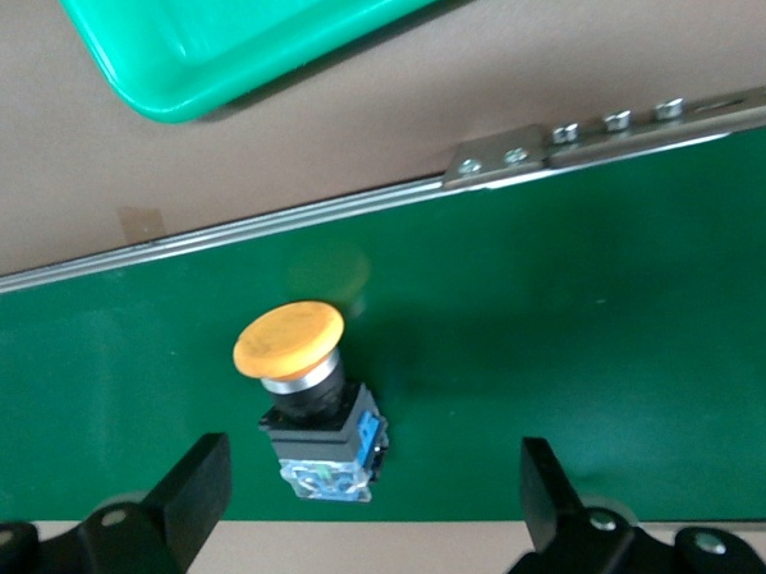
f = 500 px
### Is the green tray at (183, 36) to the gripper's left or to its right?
left

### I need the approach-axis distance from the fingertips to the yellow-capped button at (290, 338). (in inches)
around 0.5 in

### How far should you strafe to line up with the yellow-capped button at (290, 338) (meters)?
left 0.031 m

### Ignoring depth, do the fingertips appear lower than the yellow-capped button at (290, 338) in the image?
yes

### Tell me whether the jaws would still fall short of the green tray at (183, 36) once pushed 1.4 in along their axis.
yes

